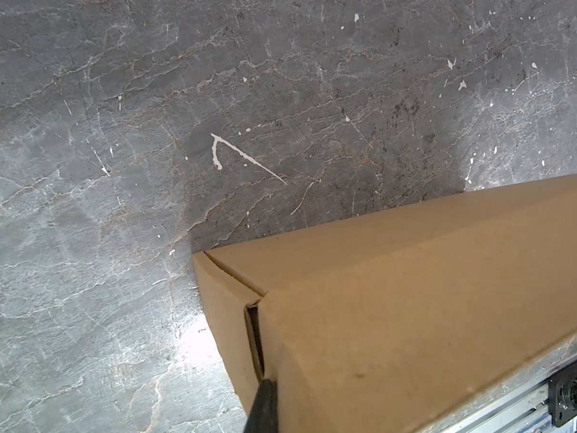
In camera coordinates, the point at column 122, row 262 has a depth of 224 millimeters.
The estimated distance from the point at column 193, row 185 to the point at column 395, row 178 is 186 millimeters.
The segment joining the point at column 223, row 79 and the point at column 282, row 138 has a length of 60 millimeters.
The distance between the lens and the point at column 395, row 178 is 308 millimeters.
